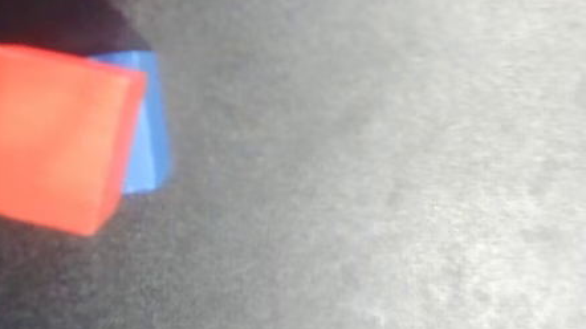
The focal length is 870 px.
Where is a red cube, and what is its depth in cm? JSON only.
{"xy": [39, 135], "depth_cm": 16.8}
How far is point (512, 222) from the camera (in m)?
0.214
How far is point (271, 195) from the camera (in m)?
0.221
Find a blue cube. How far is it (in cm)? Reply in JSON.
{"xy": [146, 125], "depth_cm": 20.0}
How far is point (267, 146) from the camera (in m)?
0.222
